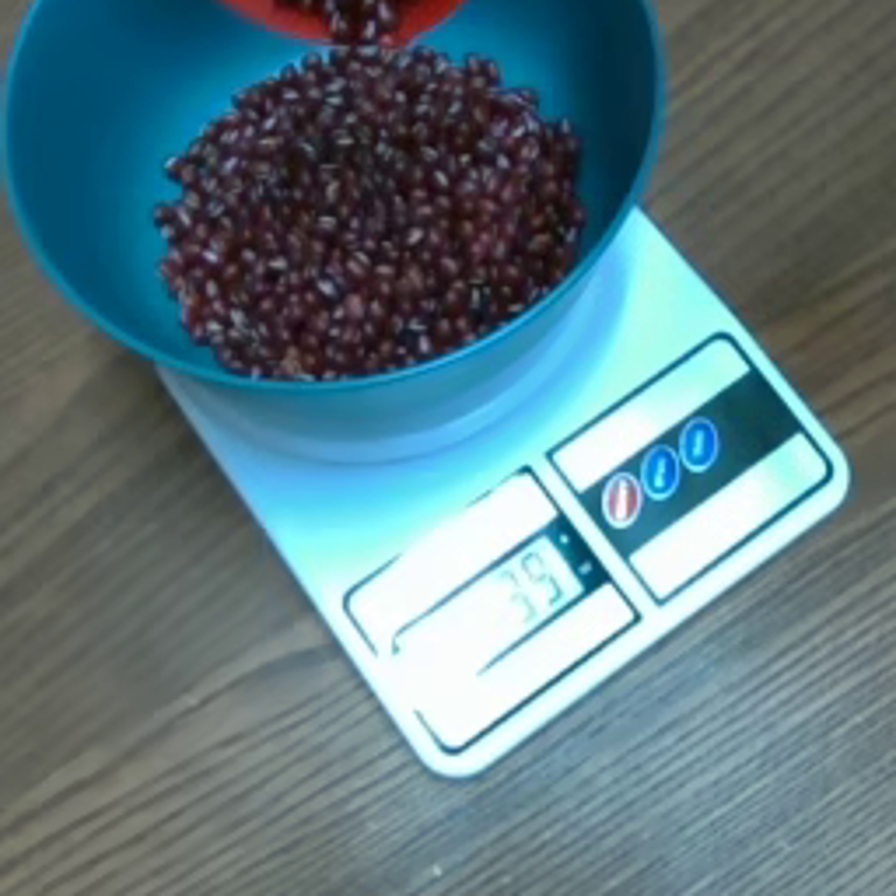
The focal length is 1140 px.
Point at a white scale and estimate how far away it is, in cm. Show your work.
Pixel: (509, 540)
Edge pixels: (302, 586), (718, 302)
Apparent size = √((718 − 302)² + (586 − 302)²) = 504 px
Real size ≈ 15.1 cm
Distance from the camera = focal length × real size ÷ apparent size = 1140 × 15.1 ÷ 504 = 34.2 cm
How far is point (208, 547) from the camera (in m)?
0.355
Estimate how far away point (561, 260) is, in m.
0.320
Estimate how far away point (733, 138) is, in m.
0.391
